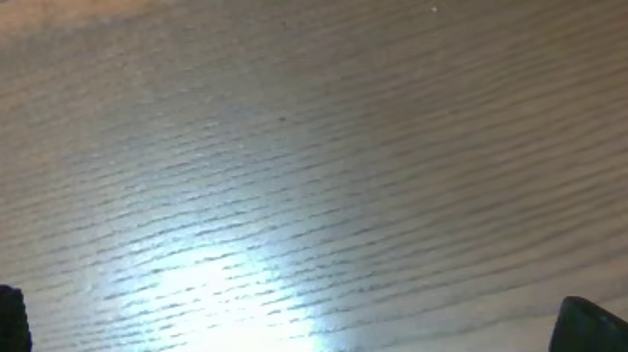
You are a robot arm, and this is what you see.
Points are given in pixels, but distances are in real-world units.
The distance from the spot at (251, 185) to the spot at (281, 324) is 2.5 inches.
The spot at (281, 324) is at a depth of 9.5 inches.
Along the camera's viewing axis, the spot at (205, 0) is 8.1 inches out.
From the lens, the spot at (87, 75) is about 8.3 inches away.
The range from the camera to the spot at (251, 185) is 8.9 inches.
